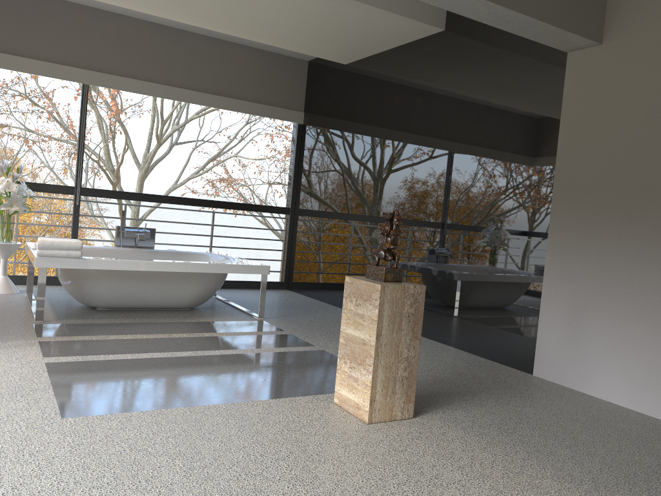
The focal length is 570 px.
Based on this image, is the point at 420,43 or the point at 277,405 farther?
the point at 420,43

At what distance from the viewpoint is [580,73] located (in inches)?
155

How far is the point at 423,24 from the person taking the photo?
16.7 feet

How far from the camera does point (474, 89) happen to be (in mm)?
4820

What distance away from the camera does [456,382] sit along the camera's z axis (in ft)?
12.3

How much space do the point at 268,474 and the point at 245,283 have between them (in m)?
5.17

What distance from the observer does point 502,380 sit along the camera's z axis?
3.93 metres

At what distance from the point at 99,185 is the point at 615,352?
6650 millimetres

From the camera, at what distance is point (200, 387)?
10.4 ft

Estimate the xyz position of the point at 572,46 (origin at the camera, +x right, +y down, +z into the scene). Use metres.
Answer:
(1.66, -1.34, 3.91)

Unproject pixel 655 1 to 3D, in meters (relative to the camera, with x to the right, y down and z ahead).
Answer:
(2.00, -1.48, 3.52)

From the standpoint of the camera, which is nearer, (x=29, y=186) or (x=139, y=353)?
(x=139, y=353)

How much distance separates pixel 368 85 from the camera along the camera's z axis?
6193 mm

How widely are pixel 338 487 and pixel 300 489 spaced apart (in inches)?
5.8

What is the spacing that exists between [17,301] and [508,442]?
4350 mm

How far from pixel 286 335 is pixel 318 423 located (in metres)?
1.98

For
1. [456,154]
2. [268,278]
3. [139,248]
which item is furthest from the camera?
[268,278]

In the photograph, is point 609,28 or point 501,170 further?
point 501,170

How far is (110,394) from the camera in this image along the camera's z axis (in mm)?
2924

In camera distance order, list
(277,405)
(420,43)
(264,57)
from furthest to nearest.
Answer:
(264,57), (420,43), (277,405)

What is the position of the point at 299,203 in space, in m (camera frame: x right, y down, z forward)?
(-0.41, -0.50, 7.43)

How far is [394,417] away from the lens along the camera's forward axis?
2.91 meters

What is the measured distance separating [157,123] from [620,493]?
17.4m
